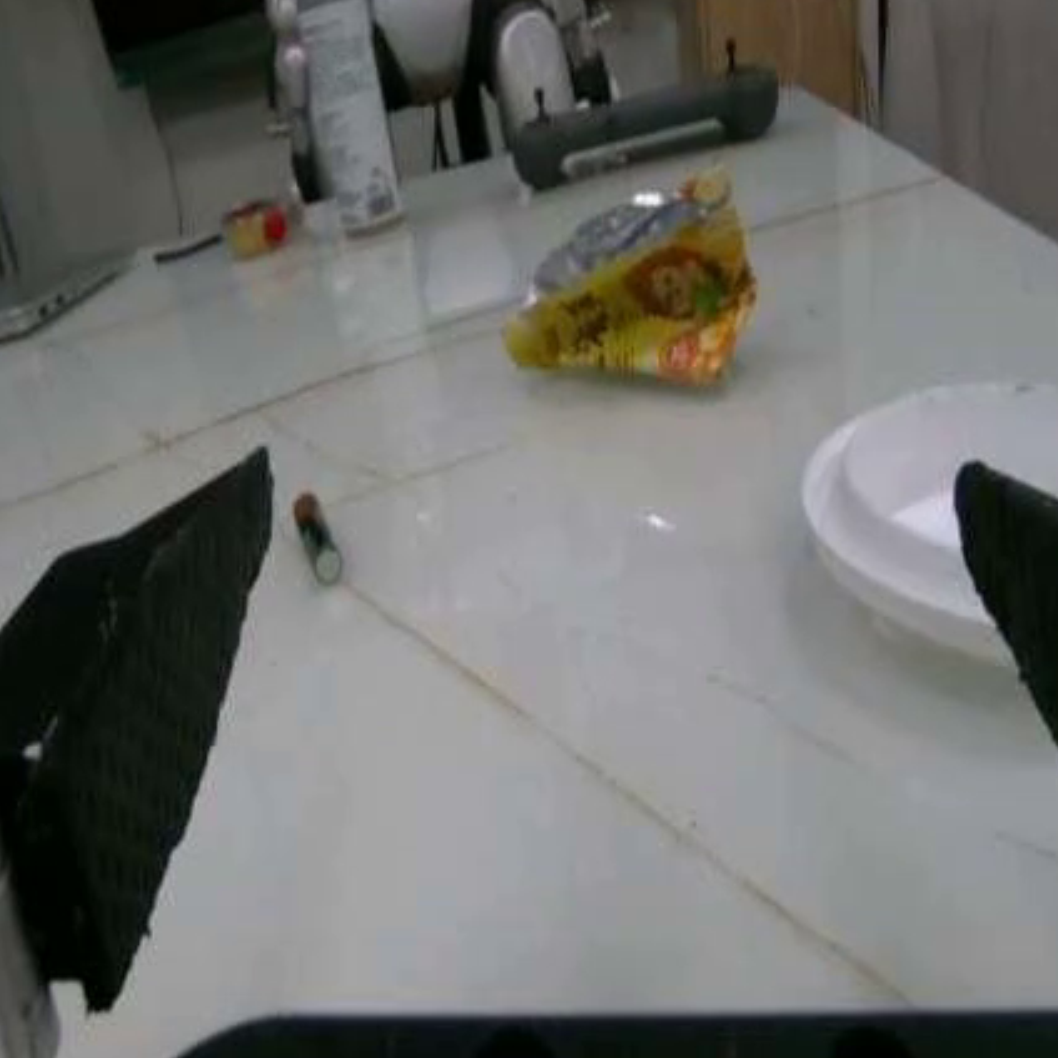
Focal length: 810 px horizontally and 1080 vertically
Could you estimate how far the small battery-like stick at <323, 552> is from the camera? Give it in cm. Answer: Roughly 26.8 cm
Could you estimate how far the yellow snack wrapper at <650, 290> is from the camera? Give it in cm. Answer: Roughly 34.0 cm
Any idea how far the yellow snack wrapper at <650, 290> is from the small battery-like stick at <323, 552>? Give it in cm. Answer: Roughly 16.0 cm
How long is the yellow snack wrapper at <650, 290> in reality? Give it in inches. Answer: Roughly 3.4 in
